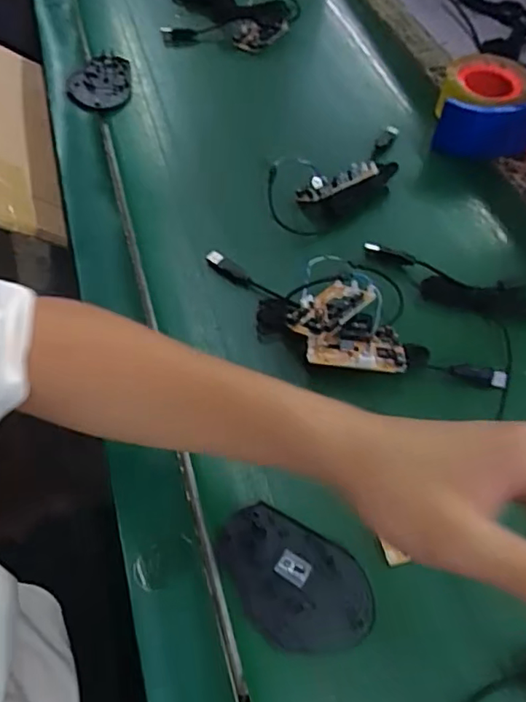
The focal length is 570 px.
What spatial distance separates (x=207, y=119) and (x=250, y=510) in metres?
0.555

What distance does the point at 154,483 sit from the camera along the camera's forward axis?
0.494 meters

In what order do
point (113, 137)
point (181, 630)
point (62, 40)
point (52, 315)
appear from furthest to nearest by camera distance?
1. point (62, 40)
2. point (113, 137)
3. point (181, 630)
4. point (52, 315)

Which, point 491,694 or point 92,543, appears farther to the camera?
point 92,543

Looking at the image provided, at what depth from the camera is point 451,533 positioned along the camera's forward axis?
230mm

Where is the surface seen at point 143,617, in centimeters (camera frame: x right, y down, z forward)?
(-7.7, 17.3, 37.0)

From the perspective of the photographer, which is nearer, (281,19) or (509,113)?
(509,113)

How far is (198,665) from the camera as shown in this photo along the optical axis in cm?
36.2

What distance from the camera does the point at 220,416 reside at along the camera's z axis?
293 millimetres

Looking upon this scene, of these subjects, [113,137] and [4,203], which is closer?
[4,203]

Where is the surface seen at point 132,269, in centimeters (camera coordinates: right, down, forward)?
(-12.8, -8.1, 55.5)

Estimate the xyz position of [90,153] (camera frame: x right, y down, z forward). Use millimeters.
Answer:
(-192, -220, 628)

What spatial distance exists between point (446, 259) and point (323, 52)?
15.72 inches

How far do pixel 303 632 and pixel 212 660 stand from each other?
6.0 centimetres

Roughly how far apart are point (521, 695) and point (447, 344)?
0.281 metres

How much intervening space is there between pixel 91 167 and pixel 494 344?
0.449 meters

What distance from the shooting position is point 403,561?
1.288 feet

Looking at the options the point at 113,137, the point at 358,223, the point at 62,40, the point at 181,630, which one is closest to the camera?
the point at 181,630

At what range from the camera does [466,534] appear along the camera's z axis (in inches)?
8.95

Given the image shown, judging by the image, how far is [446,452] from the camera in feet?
0.800

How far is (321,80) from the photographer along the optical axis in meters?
0.753

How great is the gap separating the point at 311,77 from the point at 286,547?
625 millimetres

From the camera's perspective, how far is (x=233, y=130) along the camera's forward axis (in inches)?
29.71
